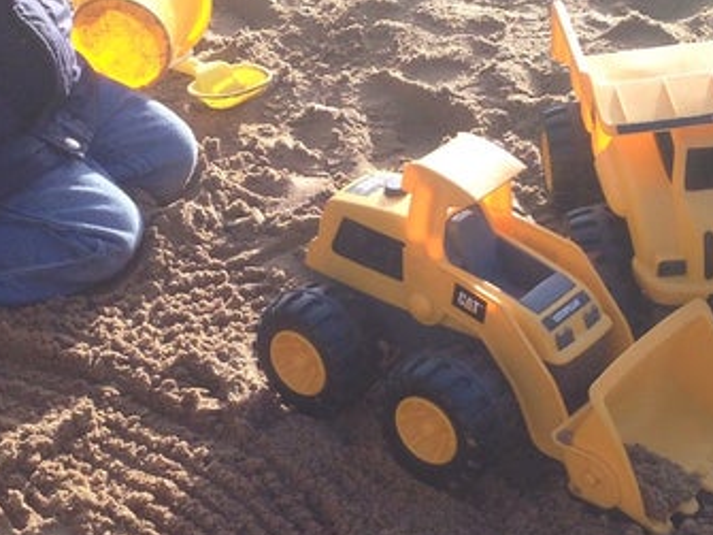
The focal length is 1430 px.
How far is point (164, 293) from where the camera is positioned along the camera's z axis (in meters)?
2.35

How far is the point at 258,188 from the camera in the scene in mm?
2613

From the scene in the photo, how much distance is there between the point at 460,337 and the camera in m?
1.89

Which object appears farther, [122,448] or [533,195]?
[533,195]

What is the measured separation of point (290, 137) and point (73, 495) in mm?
1044

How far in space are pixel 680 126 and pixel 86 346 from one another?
0.94m

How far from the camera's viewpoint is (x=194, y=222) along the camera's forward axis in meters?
2.50

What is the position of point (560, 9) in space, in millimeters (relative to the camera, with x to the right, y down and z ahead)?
(329, -415, 2331)

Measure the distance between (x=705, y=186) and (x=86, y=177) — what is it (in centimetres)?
106

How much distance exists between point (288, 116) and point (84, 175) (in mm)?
503

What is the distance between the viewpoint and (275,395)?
2.09 metres

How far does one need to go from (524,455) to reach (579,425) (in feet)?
0.42

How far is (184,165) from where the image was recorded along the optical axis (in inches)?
103

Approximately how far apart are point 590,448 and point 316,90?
1.30m

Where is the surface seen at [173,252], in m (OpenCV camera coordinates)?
(-0.31, -0.03, 2.44)

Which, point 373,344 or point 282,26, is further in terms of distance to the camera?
point 282,26

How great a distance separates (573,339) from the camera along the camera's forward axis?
5.96 feet

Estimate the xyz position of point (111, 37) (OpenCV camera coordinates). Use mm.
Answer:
(-478, -449, 2773)

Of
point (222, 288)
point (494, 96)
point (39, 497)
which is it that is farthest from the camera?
point (494, 96)

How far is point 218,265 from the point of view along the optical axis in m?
2.40

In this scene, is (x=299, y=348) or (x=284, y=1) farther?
(x=284, y=1)

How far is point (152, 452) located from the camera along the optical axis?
1995 mm

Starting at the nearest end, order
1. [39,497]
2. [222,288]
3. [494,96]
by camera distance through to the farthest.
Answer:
[39,497] → [222,288] → [494,96]
